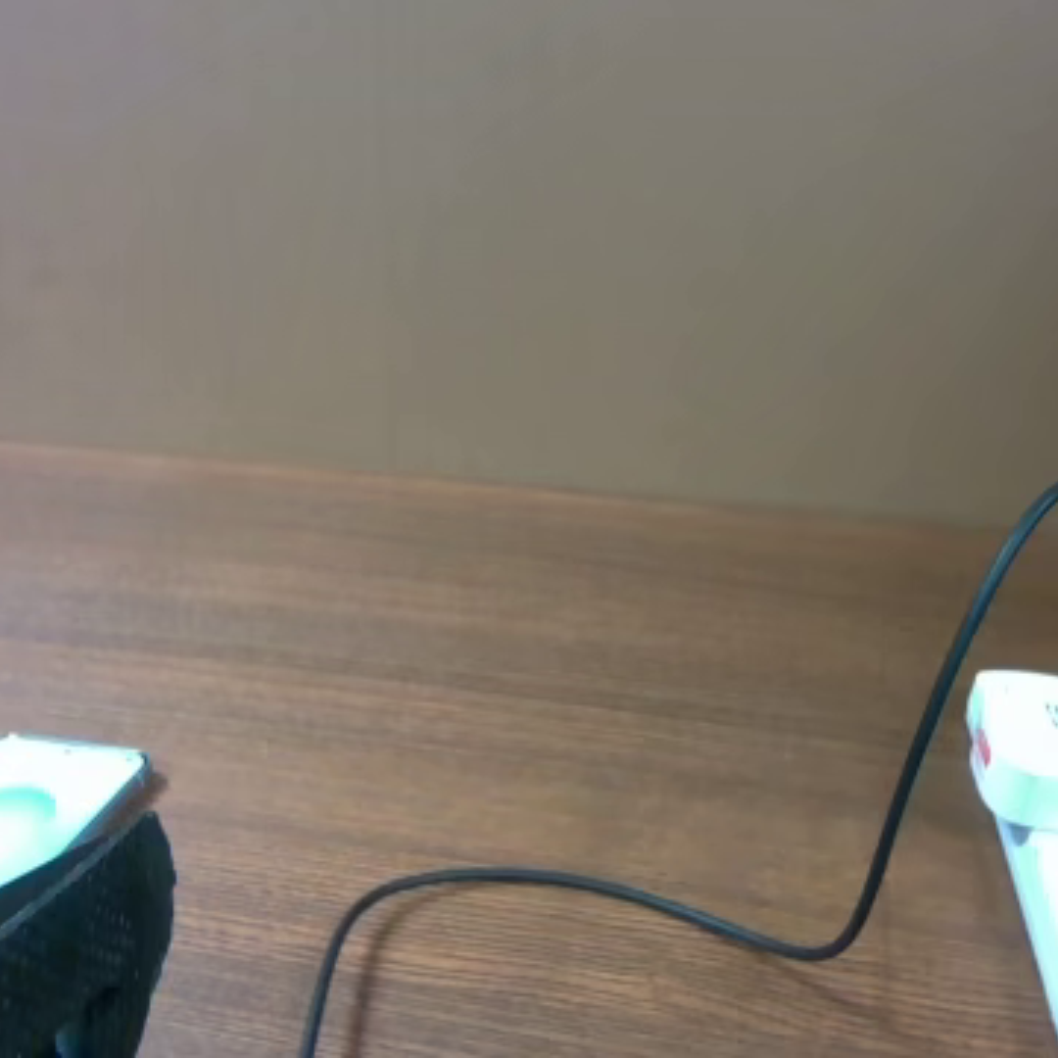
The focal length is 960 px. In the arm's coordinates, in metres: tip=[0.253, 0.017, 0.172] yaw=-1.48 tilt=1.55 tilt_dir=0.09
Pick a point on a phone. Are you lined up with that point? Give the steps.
Phone: pixel (39, 792)
Where the gripper would land, going straight down: below the picture
Error right in the picture ≈ -0.212 m
Error up in the picture ≈ 0.205 m
Picture right, in the arm's axes = (cos(yaw), sin(yaw)) = (cos(-1.48), sin(-1.48)) = (0.091, -0.996)
Picture up, in the arm's axes = (-sin(yaw), cos(yaw)) = (0.996, 0.091)
Move = error right * picture right + error up * picture up = -0.212 * (0.091, -0.996) + 0.205 * (0.996, 0.091) = (0.185, 0.230) m
Goal = tip + move = (0.253, 0.017) + (0.185, 0.230) = (0.438, 0.247) m
Length of the move = sqrt(0.185^2 + 0.230^2) = 0.295 m
Lined up (within 0.02 m)? 0.295 >= 0.02, so no
